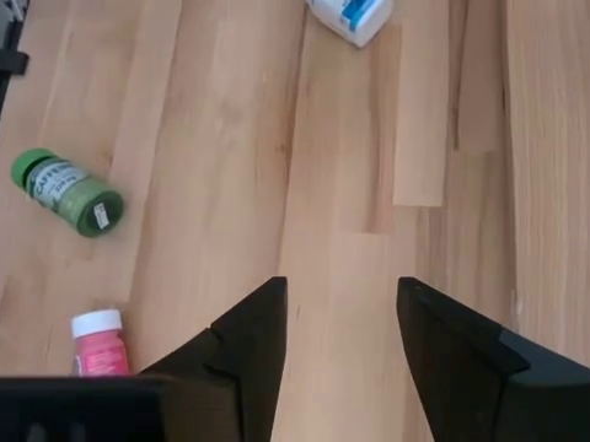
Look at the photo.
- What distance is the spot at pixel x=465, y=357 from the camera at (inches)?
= 2.7
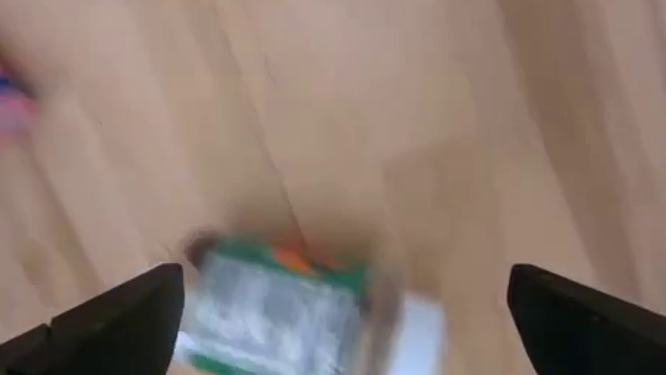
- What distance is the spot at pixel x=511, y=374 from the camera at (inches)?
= 9.1
